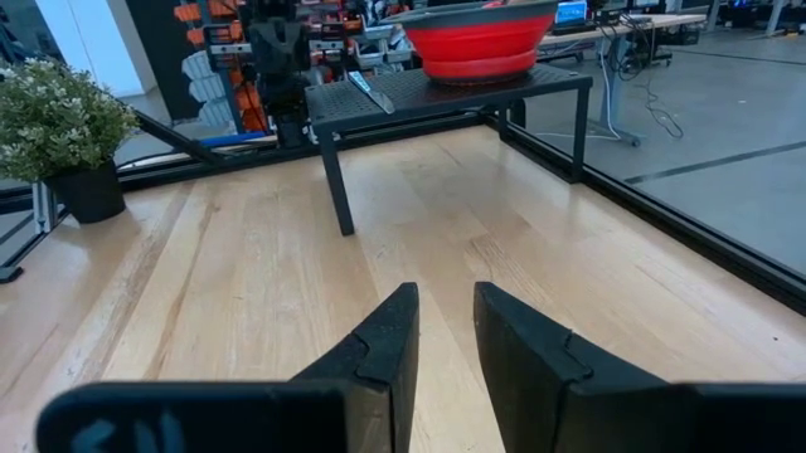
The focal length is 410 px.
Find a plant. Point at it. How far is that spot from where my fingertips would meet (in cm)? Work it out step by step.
Where the fingertips would meet: pixel (444, 297), depth ≈ 10.9 cm
Plant: pixel (66, 123), depth ≈ 49.9 cm
Ahead = object depth - fingertip depth = 49.9 - 10.9 = 39.0 cm
Right of the fingertips ≈ -43.0 cm
Down from the fingertips ≈ -14.8 cm
Total distance = √(ahead² + right² + down²) = √(39.0² + (-43.0)² + (-14.8)²) = 59.9 cm
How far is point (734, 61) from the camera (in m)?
4.334
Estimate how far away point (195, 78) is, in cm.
252.4
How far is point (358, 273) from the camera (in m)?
0.412
